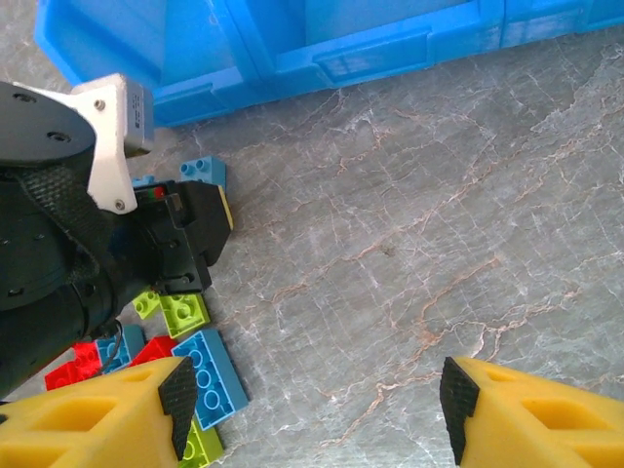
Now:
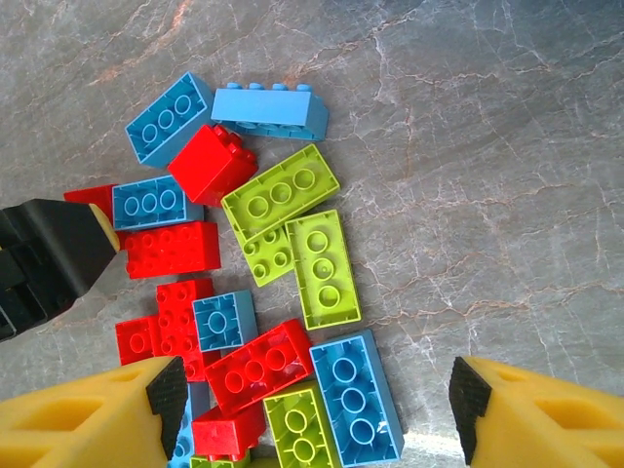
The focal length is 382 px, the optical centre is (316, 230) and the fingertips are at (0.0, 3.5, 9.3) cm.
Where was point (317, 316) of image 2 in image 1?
[179, 328]
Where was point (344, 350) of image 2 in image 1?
[196, 345]
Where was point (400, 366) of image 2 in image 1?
[241, 350]
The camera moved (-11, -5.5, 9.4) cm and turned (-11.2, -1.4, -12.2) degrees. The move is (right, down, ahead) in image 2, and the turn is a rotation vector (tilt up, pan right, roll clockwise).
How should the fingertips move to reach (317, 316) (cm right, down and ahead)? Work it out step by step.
In image 1: (179, 328)
Lens distortion: small
Corrected for the turn = (179, 328) rotated by (11.2, 1.4, 12.2) degrees = (183, 222)
Parallax in x = 183 - 317 = -134 px
Pixels from centre = 183 - 316 = -133 px
Depth = (focal length * move right - pixels from centre * move ahead) / parallax = (382 * (-11) - (-133) * 9.4) / (-134) = (-4202 - (-1250.2)) / (-134) = -2951.8 / (-134) = 22.0 cm
Right of the camera = (x - centre x) * depth / focal length = (317 - 316) * 22.0 / 382 = 0.1 cm
Down from the camera = (y - centre y) * depth / focal length = (316 - 230) * 22.0 / 382 = 5.0 cm
From the fingertips = (right, down, depth) - fingertips = (0.1, 5.0, 22.0) - (0.0, 3.5, 9.3) = (0.1, 1.5, 12.7) cm
Between the fingers? no
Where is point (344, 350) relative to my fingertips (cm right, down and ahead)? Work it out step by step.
In image 1: (196, 345)
Lens distortion: small
Corrected for the turn = (196, 345) rotated by (11.2, 1.4, 12.2) degrees = (197, 242)
Parallax in x = 197 - 344 = -147 px
Pixels from centre = 197 - 316 = -119 px
Depth = (focal length * move right - pixels from centre * move ahead) / parallax = (382 * (-11) - (-119) * 9.4) / (-147) = (-4202 - (-1118.6)) / (-147) = -3083.4 / (-147) = 21.0 cm
Right of the camera = (x - centre x) * depth / focal length = (344 - 316) * 21.0 / 382 = 1.5 cm
Down from the camera = (y - centre y) * depth / focal length = (350 - 230) * 21.0 / 382 = 6.6 cm
From the fingertips = (right, down, depth) - fingertips = (1.5, 6.6, 21.0) - (0.0, 3.5, 9.3) = (1.5, 3.1, 11.7) cm
Between the fingers? no
